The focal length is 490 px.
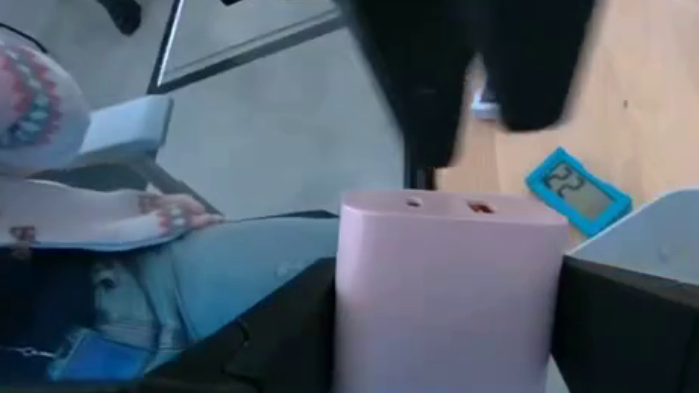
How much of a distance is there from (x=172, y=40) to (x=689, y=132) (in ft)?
8.581

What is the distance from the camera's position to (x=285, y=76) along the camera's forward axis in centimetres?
189.9

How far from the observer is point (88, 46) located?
3018 millimetres

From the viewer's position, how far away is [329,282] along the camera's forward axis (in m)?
0.093

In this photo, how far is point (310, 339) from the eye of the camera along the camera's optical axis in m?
0.081

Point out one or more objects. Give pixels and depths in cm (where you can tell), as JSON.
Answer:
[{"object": "pink sweater", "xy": [5, 106]}, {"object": "pale pink block", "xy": [445, 334], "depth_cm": 8.5}]

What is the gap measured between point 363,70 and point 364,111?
7.27 inches

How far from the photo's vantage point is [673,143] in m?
0.304

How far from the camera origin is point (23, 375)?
1.903 ft

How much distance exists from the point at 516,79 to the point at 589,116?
1.024 feet

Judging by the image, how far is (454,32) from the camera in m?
0.126

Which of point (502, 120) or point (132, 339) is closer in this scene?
point (502, 120)

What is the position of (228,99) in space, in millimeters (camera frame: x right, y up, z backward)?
(-478, 389, -2027)

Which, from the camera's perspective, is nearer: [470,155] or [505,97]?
[505,97]

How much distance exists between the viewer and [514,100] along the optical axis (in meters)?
0.074

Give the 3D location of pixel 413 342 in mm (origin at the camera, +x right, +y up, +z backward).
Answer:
(11, -25, -85)

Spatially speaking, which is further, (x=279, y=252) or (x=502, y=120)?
(x=279, y=252)

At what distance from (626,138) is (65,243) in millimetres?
672
